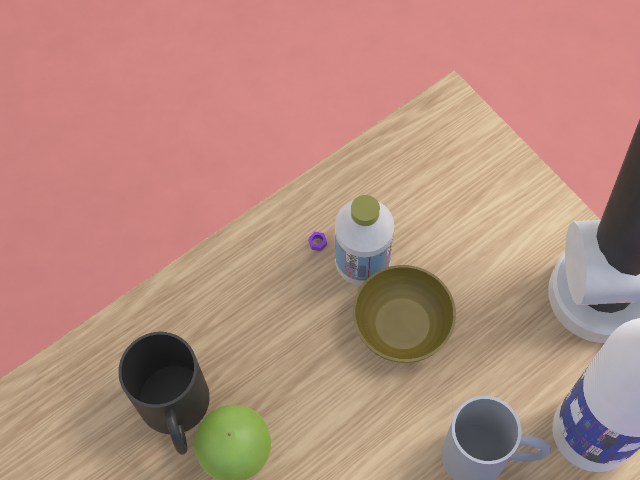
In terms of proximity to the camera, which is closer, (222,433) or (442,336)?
(222,433)

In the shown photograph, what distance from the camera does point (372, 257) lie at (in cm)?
111.3

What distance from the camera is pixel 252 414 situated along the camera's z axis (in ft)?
3.489

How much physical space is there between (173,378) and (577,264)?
1.479 ft

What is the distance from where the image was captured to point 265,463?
1.070 metres

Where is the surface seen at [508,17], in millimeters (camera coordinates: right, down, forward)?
(408, -482, 2244)

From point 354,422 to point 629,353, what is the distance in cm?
34.8

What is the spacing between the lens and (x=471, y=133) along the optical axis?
1.264m

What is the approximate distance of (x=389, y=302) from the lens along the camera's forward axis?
1170 mm

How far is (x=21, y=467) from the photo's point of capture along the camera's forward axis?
1105 mm

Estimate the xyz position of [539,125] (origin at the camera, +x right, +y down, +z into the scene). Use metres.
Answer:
(0.451, -0.236, 2.132)

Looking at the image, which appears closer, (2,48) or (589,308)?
(589,308)

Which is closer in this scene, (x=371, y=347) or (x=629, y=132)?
(x=371, y=347)

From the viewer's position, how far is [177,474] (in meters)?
1.099

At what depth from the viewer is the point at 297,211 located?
1.224m

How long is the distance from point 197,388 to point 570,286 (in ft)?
1.341

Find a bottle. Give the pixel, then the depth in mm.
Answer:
(363, 239), 1090 mm

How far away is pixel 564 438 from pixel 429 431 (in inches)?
5.58
